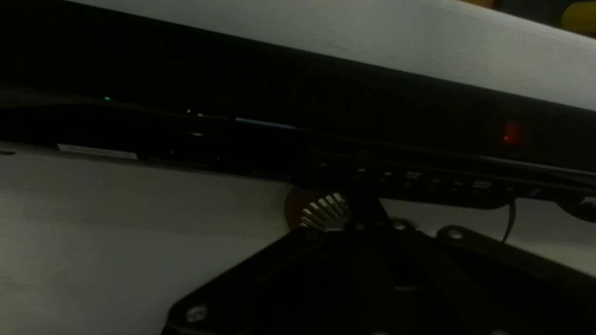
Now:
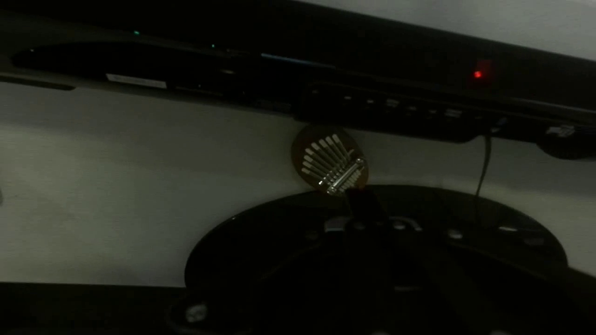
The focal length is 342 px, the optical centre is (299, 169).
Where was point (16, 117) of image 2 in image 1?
out of view
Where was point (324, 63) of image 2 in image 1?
[334, 130]
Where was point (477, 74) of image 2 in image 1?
[508, 140]
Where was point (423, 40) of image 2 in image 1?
[442, 96]
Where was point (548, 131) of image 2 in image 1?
[583, 201]
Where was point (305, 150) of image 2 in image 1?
[303, 210]
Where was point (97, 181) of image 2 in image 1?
[52, 245]
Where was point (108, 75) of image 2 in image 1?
[59, 145]
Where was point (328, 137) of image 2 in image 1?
[328, 196]
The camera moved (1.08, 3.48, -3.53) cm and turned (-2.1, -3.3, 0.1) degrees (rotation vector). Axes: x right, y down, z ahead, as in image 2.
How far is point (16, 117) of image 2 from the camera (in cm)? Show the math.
Match in image 1: out of view, so can't triangulate
Depth by eye ≈ 25.8 cm
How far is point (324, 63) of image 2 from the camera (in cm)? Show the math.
Match in image 1: (334, 130)
Lens distortion: small
Without the rotation = (334, 130) rotated by (2.1, 3.3, -0.1) degrees = (354, 117)
Shift in y = 117 - 63 = 54 px
Pixels from centre = 117 - 169 = -52 px
Depth = (focal length · move down - pixels from centre · move ahead) / shift = (342 · 3.48 - (-52) · (-3.53)) / 54 = (1190.16 - 183.56) / 54 = 1006.6 / 54 = 18.6 cm
